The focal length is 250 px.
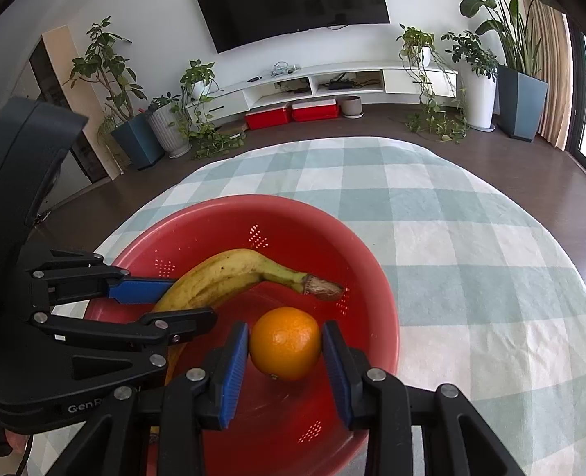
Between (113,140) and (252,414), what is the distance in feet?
10.013

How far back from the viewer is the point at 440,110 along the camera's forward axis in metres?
1.307

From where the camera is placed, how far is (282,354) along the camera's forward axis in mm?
101

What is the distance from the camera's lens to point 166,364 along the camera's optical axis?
0.083 m

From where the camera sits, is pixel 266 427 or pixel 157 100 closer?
pixel 266 427

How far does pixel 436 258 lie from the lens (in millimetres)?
181

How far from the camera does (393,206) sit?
235 millimetres

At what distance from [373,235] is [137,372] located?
199 mm

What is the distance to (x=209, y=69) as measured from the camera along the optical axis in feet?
5.301

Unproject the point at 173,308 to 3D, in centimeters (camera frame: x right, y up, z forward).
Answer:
(-7.5, -4.3, 14.0)

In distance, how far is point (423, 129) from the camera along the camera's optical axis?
4.609 feet

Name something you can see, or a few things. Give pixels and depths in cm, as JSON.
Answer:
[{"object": "green-and-white checked cloth", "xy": [468, 242], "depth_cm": 18.4}]

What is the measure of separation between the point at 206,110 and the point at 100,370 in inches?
80.65

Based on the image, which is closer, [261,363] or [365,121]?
[261,363]

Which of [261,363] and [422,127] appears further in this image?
[422,127]

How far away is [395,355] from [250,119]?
207.9cm

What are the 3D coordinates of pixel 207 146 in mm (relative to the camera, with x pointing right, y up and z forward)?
(-673, 745, 1831)

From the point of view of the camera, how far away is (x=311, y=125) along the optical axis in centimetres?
172.7
